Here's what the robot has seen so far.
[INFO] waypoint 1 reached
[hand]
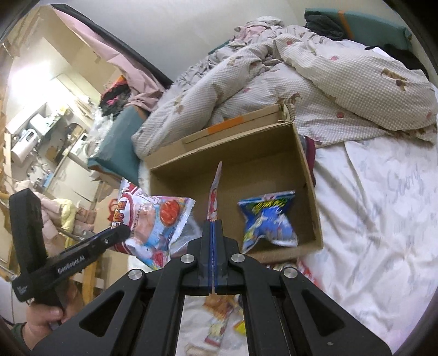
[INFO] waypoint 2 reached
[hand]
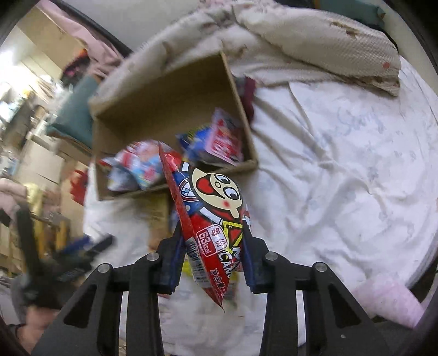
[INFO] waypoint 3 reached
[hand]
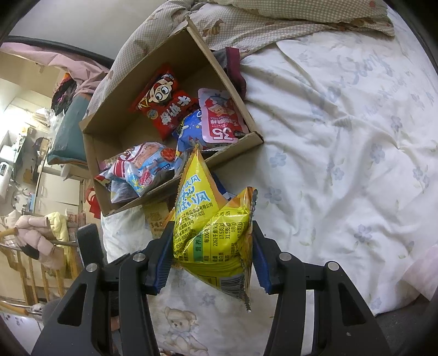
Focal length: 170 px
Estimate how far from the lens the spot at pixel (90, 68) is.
approx. 687 mm

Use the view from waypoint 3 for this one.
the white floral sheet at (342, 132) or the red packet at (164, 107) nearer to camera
the white floral sheet

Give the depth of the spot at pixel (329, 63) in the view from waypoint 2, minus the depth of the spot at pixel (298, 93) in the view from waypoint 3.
42 mm

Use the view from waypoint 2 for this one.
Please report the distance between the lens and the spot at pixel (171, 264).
approx. 74 mm

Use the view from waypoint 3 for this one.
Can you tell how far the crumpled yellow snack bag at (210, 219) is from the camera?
approx. 92 mm

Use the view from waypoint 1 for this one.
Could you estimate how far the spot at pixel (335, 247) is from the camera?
approx. 210 mm

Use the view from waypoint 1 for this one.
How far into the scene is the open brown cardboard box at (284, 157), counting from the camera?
approx. 305 mm

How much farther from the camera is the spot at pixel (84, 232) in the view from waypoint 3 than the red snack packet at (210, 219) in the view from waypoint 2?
39 mm

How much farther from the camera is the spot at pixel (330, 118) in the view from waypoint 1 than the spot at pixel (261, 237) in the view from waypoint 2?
90 mm

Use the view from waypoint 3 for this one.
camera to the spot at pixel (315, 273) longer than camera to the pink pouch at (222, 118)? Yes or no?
no

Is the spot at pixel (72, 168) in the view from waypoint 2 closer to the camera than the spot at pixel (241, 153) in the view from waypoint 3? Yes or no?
no

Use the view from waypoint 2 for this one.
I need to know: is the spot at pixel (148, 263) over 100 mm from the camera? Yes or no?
no

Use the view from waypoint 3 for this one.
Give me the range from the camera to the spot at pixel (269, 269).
approx. 69 mm

